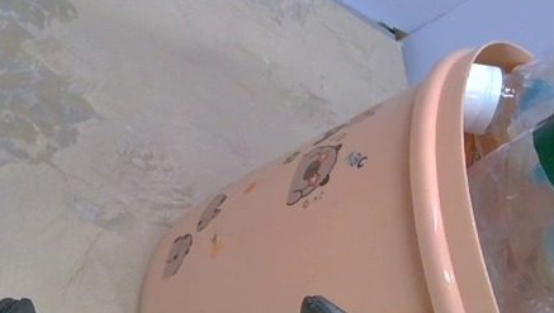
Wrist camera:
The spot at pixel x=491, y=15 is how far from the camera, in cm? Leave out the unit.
81
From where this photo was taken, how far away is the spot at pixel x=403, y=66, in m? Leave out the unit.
0.82
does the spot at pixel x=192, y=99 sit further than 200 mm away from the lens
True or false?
true
